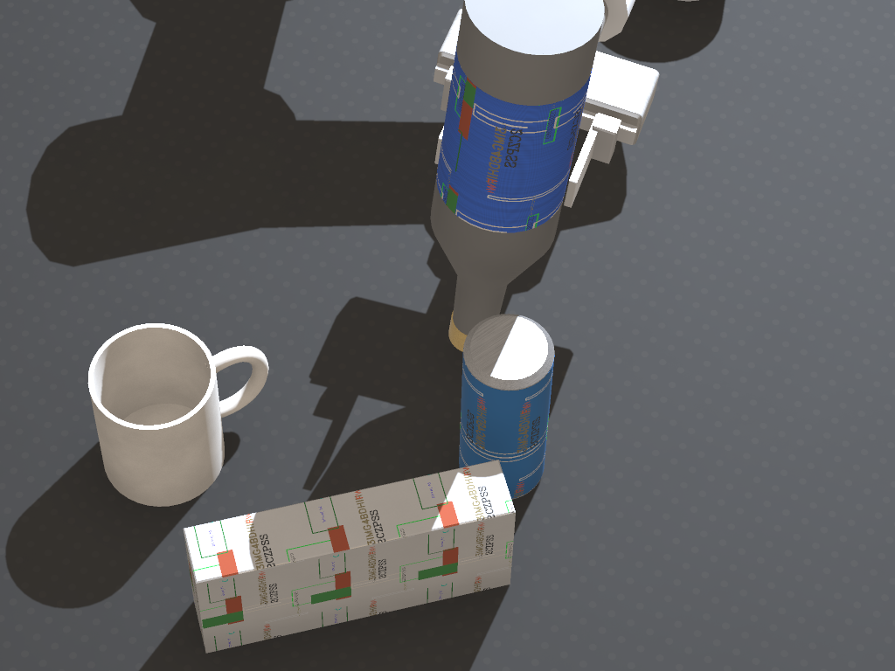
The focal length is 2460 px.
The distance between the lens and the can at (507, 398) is 1.42 meters.
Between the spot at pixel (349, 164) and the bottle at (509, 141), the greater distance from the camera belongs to the spot at pixel (349, 164).
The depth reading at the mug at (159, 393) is 1.54 meters.
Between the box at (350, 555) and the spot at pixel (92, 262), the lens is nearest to the box at (350, 555).
